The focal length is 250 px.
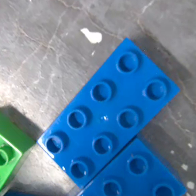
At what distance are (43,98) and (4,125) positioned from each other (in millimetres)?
26

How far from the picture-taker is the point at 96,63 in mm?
131

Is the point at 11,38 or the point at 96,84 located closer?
the point at 96,84

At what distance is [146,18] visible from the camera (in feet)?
0.415

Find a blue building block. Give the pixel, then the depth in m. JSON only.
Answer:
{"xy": [109, 125], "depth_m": 0.114}

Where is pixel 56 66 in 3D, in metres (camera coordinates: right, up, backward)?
(-0.024, 0.016, -0.134)

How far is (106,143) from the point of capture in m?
0.115

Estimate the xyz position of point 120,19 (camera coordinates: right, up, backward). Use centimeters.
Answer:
(1.0, 3.7, -12.8)

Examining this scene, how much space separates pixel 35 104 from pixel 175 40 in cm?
7.9

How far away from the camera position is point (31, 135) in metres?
0.140

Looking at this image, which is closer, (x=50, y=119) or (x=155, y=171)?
(x=155, y=171)

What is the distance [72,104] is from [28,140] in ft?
0.134

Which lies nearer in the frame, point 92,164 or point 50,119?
point 92,164

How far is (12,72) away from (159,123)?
3.33 inches

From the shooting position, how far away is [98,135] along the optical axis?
11.3cm

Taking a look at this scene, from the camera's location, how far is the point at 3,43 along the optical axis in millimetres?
136

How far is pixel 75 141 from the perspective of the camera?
0.388ft

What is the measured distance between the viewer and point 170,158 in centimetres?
13.2
